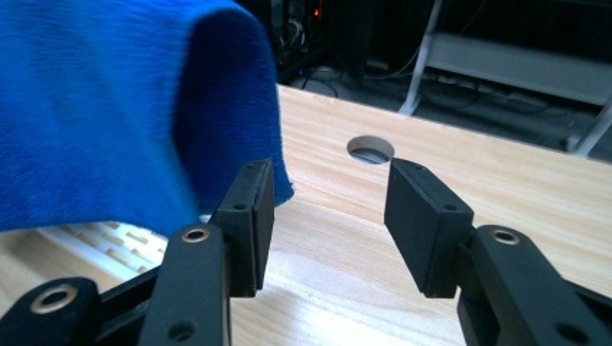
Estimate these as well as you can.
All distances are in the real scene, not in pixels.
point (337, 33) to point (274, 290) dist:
181.5 cm
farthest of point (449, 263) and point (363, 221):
point (363, 221)
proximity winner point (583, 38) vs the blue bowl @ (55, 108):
not in the image
